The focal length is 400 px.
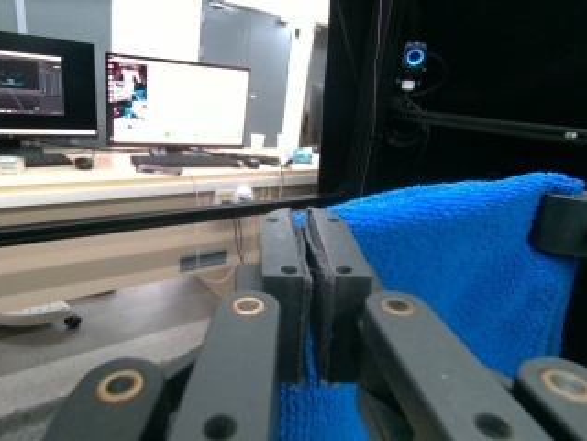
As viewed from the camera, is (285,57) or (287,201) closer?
(287,201)

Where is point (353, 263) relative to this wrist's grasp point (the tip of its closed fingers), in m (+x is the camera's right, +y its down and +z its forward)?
(0.012, 0.001, -0.031)

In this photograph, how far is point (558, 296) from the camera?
18.3 cm

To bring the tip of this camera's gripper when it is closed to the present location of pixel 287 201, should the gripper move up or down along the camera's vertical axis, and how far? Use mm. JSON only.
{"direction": "up", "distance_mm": 71}

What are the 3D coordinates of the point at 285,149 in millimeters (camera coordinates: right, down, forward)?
(-47, -356, 2012)

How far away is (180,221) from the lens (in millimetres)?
1095

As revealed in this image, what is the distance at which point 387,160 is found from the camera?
5.062ft

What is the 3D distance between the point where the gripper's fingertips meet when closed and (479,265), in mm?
94

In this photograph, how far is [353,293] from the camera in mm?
78

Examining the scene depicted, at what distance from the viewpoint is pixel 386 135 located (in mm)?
1496

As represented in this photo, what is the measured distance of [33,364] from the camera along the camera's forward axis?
1400mm

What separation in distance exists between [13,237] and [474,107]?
1.358m

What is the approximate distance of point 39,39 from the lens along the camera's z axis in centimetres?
132.1

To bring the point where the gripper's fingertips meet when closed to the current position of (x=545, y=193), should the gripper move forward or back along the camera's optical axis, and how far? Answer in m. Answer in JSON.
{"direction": "forward", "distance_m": 0.056}

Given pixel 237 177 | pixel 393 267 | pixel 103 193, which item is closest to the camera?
pixel 393 267

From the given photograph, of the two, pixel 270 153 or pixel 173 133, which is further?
pixel 270 153

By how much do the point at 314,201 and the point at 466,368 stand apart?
4.432 feet

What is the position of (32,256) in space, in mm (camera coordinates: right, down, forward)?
(-821, 112, 1177)

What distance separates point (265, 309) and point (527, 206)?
142mm

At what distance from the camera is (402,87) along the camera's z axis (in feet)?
4.707

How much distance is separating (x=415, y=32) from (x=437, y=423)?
157.5 centimetres

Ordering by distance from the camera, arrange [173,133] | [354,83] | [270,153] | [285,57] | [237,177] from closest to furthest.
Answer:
1. [354,83]
2. [237,177]
3. [173,133]
4. [270,153]
5. [285,57]

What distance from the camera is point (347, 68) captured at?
1342mm

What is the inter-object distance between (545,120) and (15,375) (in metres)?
1.903

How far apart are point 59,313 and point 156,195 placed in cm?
73.5

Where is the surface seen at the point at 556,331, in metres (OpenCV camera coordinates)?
(0.118, 0.050, 0.189)

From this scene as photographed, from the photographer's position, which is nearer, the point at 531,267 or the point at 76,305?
the point at 531,267
